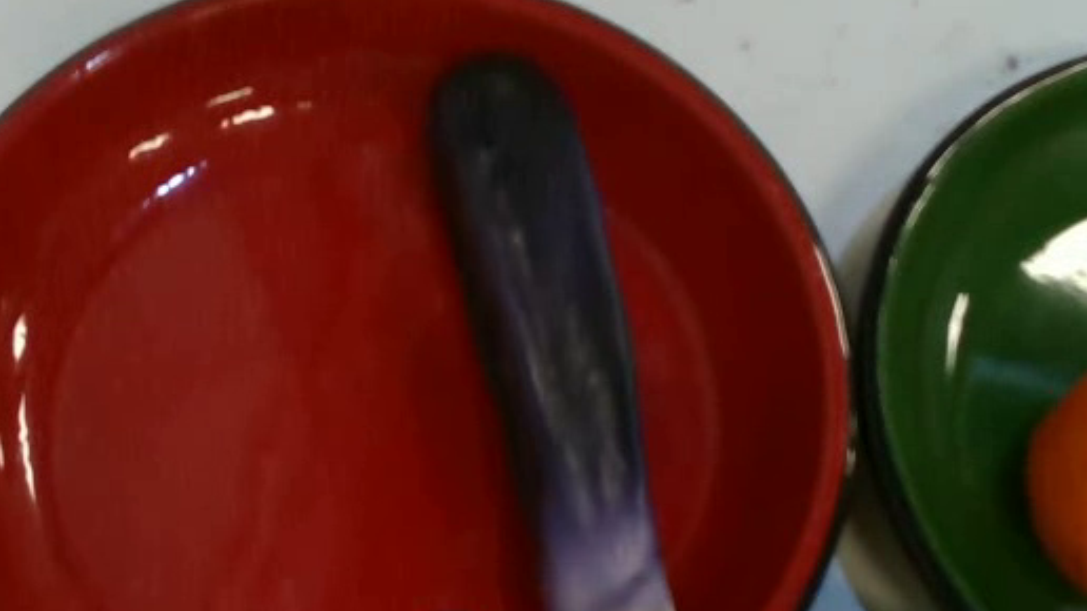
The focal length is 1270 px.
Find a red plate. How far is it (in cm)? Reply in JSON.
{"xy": [188, 470], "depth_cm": 33.7}
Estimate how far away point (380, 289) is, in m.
0.359
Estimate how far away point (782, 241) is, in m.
0.335
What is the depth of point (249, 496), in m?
0.335
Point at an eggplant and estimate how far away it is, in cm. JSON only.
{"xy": [517, 180], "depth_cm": 33.1}
